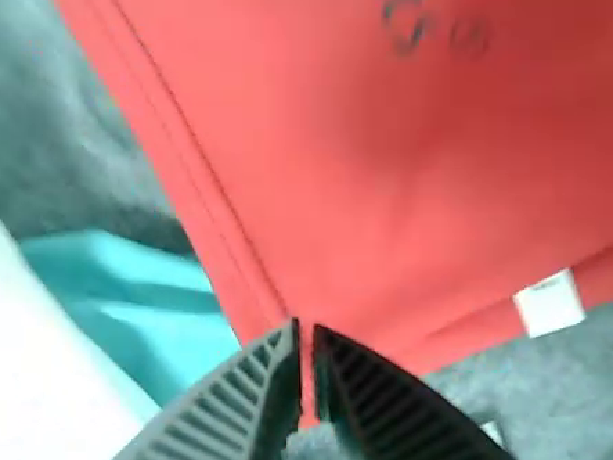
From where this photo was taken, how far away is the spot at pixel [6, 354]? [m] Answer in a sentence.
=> Measured from the camera, the spot at pixel [6, 354] is 0.175 meters away.
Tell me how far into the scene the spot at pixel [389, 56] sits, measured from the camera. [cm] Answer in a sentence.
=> Along the camera's viewing axis, the spot at pixel [389, 56] is 17.7 centimeters out.
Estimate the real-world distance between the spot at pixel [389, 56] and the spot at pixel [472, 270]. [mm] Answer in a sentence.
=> The spot at pixel [472, 270] lies at a distance from the spot at pixel [389, 56] of about 66 millimeters.
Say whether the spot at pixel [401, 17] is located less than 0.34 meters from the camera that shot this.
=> Yes.
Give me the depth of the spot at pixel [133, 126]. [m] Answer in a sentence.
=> The distance between the lens and the spot at pixel [133, 126] is 0.201 meters.
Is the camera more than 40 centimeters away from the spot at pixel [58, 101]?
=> No.
